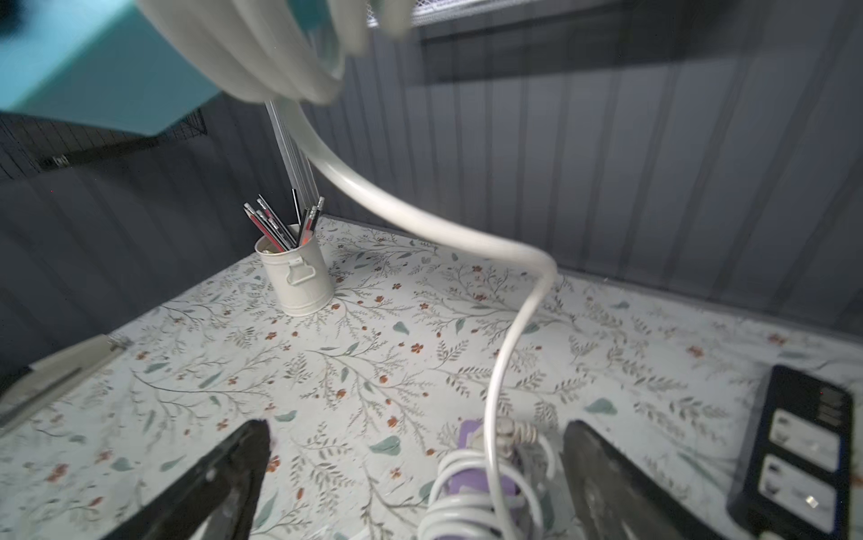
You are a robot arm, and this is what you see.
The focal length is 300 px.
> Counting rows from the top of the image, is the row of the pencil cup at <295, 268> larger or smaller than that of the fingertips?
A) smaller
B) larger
A)
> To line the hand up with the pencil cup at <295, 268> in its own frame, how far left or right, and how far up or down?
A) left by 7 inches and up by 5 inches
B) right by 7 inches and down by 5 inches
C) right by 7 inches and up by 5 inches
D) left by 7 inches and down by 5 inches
D)
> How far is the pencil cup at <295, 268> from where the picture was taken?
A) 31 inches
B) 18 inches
B)
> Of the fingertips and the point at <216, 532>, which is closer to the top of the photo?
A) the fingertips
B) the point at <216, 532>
A)
